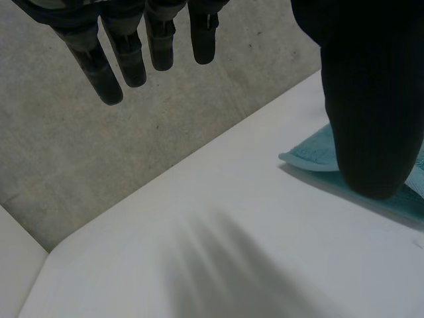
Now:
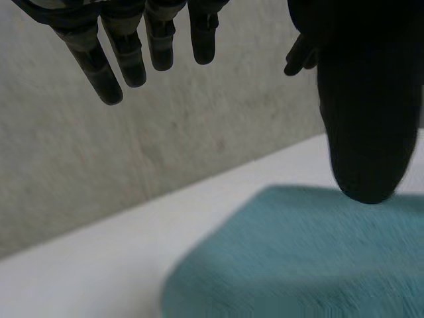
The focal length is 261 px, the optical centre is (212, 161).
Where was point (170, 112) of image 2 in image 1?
[245, 35]
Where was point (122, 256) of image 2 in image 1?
[245, 151]
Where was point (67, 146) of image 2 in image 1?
[173, 85]
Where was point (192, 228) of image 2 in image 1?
[293, 122]
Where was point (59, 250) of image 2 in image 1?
[192, 162]
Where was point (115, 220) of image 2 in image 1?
[223, 137]
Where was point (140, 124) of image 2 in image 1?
[222, 53]
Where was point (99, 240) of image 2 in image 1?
[219, 149]
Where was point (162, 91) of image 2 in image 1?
[234, 17]
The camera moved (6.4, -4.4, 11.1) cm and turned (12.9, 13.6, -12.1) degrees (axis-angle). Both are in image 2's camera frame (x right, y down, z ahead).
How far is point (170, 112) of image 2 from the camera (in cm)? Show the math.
Same point in image 1: (245, 35)
Lens distortion: small
Without the rotation = (245, 35) rotated by (-12.9, -13.6, 12.1) degrees = (200, 105)
Disparity in x = 200 - 170 = 30 px
Pixels from centre = 200 - 212 = -12 px
Depth = (focal length · move right - pixels from centre · move ahead) / disparity = (261 · 6.4 - (-12) · 11.1) / 30 = (1670.4 - (-133.2)) / 30 = 1803.6 / 30 = 60.1 cm
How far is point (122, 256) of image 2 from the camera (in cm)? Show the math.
Same point in image 1: (245, 151)
Lens distortion: small
Without the rotation = (245, 151) rotated by (-12.9, -13.6, 12.1) degrees = (178, 211)
Disparity in x = 178 - 122 = 56 px
Pixels from centre = 178 - 212 = -34 px
Depth = (focal length · move right - pixels from centre · move ahead) / disparity = (261 · 6.4 - (-34) · 11.1) / 56 = (1670.4 - (-377.4)) / 56 = 2047.8 / 56 = 36.6 cm
